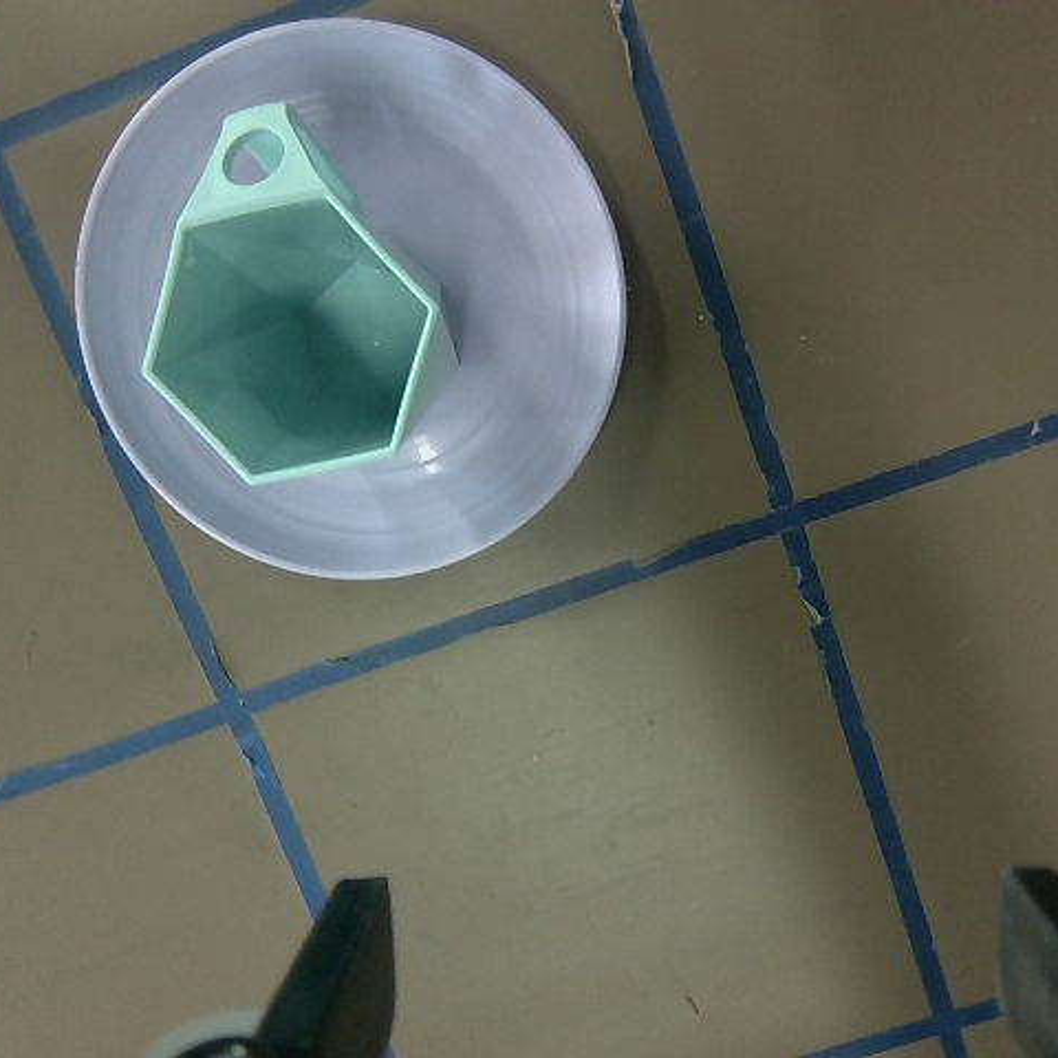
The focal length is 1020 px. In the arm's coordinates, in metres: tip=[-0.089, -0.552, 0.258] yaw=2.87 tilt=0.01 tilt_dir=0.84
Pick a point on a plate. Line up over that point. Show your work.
Plate: at (463, 170)
Going straight down, the gripper lands at: (649, 594)
Gap right in the image ≈ -0.066 m
Gap up in the image ≈ 0.165 m
Image right, in the arm's axes = (cos(yaw), sin(yaw)) = (cos(2.87), sin(2.87)) = (-0.963, 0.268)
Image up, in the arm's axes = (-sin(yaw), cos(yaw)) = (-0.268, -0.963)
Move = gap right × image right + gap up × image up = -0.066 × (-0.963, 0.268) + 0.165 × (-0.268, -0.963) = (0.019, -0.177) m
Target = tip + move = (-0.089, -0.552) + (0.019, -0.177) = (-0.070, -0.729) m
Distance to move = √(0.019² + (-0.177)²) = 0.178 m
Lined up before moving (within 0.02 m)? 0.178 ≥ 0.02, so no
